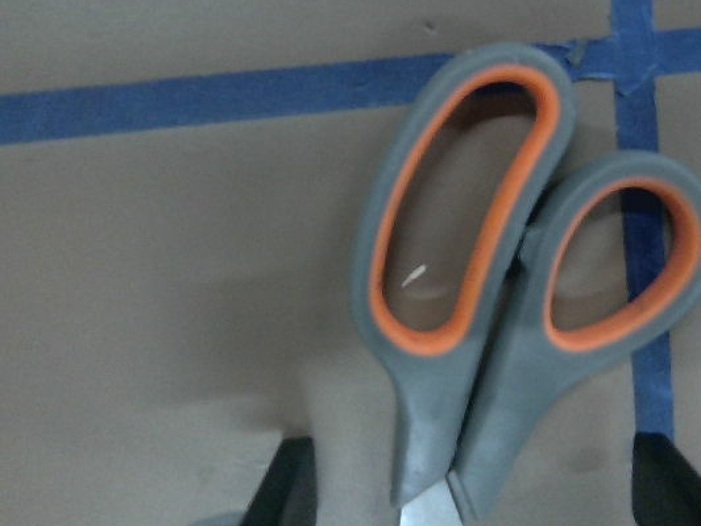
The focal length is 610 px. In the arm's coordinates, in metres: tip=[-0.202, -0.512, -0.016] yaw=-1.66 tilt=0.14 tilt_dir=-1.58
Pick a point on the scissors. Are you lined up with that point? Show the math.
Scissors: at (502, 381)
Spot straight below the gripper: (469, 458)
Offset right in the image: about 0.005 m
Offset up in the image: about 0.025 m
Image right, in the arm's axes = (cos(yaw), sin(yaw)) = (cos(-1.66), sin(-1.66)) = (-0.089, -0.996)
Image up, in the arm's axes = (-sin(yaw), cos(yaw)) = (0.996, -0.089)
Move = offset right * image right + offset up * image up = 0.005 * (-0.089, -0.996) + 0.025 * (0.996, -0.089) = (0.024, -0.007) m
Target = tip + move = (-0.202, -0.512) + (0.024, -0.007) = (-0.178, -0.519) m
Length of the move = sqrt(0.024^2 + (-0.007)^2) = 0.025 m
Lined up (within 0.02 m)? 0.025 >= 0.02, so no
